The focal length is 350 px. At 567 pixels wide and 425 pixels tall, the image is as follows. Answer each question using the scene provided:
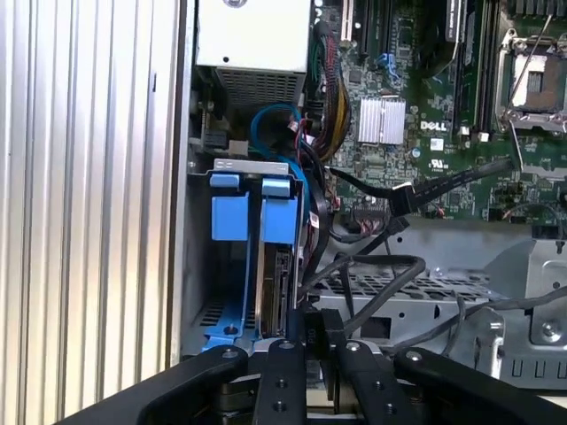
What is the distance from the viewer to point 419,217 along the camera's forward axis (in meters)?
0.355

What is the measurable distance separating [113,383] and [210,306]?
0.175 meters

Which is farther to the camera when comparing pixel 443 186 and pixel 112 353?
pixel 112 353

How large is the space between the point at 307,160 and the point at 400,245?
6.23 inches

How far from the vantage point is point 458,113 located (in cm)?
33.8

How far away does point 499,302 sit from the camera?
241 mm

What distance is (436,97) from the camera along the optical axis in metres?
0.343

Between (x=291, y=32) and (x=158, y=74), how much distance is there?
8.37 inches

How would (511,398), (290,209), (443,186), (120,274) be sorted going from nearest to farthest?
1. (511,398)
2. (290,209)
3. (443,186)
4. (120,274)

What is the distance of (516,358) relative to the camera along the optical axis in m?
0.278

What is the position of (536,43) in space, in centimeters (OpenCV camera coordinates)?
(24.8, -17.0, 34.0)

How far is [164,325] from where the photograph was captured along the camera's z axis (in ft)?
1.208

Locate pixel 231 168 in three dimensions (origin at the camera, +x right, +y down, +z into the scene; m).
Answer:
(-0.031, -0.028, 0.207)

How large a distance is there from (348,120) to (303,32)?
0.092 meters

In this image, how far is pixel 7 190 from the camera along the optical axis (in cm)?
35.3

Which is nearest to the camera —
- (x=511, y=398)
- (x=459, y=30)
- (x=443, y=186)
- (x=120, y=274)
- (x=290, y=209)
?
(x=511, y=398)

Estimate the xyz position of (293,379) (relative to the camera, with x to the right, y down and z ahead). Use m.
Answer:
(0.003, 0.043, 0.092)

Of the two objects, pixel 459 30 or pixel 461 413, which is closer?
pixel 461 413

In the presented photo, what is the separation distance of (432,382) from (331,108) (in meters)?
0.215

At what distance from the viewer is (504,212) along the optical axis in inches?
13.29

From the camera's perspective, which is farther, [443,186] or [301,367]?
[443,186]

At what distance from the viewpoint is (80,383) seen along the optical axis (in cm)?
36.6

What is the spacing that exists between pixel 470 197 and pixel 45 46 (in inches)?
17.89
